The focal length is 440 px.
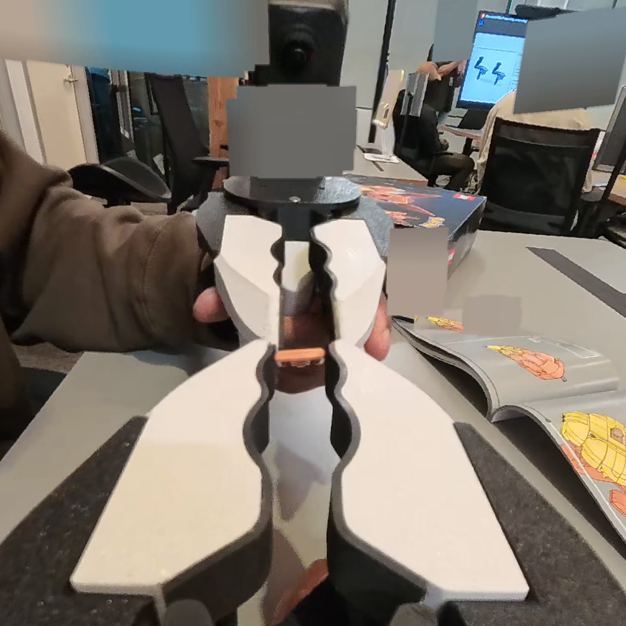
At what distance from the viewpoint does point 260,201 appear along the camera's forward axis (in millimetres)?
226

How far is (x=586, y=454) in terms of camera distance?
26.8cm

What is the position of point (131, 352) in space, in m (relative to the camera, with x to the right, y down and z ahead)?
(-0.157, 0.038, 0.375)

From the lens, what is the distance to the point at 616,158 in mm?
1992

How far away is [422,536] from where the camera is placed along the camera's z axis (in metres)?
0.067

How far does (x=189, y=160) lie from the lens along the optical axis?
2247 mm

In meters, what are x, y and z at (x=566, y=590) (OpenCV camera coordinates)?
(0.037, 0.041, 0.060)

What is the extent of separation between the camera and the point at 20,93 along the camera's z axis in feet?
9.701

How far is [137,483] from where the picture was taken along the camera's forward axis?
7.4 centimetres

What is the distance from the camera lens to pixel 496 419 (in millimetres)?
326

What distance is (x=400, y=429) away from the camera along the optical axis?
91mm
